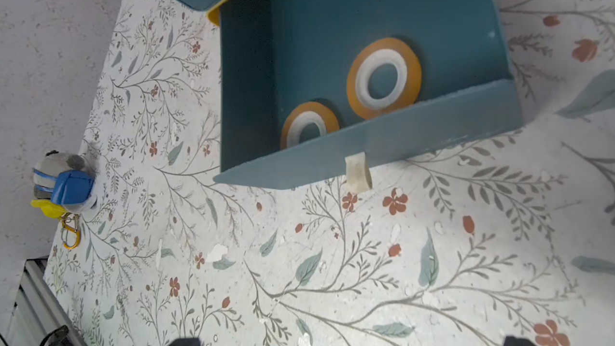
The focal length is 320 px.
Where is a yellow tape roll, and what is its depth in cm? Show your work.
Location: (388, 51)
Opposite edges: (347, 89), (419, 64)
Apparent size = sqrt((419 - 347)^2 + (89 - 64)^2) = 76 px
Actual size: about 5.5 cm
Depth = focal length * actual size / apparent size = 320 * 5.5 / 76 = 23.2 cm
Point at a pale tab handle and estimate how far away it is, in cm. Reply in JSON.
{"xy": [356, 164], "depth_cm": 19.3}
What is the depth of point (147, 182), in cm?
39.7
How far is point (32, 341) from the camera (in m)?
0.509
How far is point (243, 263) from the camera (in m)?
0.287
